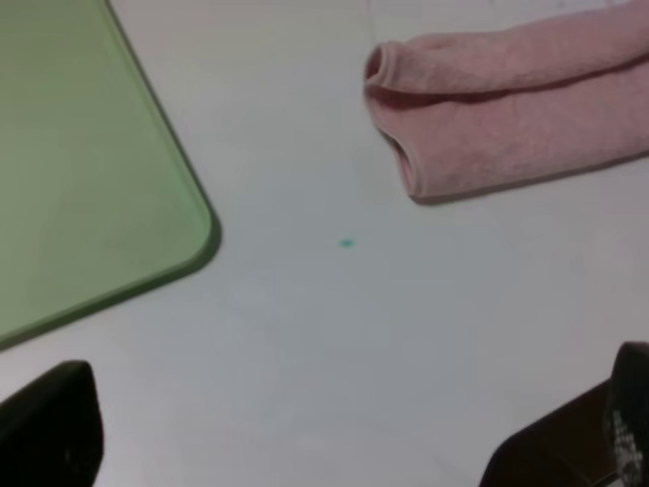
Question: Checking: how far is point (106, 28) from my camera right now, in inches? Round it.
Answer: That's 20 inches.

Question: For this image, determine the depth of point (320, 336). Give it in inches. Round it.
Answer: About 15 inches.

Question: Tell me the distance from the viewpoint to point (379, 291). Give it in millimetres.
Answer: 405 millimetres from the camera.

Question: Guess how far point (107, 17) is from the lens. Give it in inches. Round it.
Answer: Approximately 20 inches.

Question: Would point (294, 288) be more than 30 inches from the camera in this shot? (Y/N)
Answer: N.

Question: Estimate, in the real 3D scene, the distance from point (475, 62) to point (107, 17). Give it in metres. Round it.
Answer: I'd say 0.30 metres.

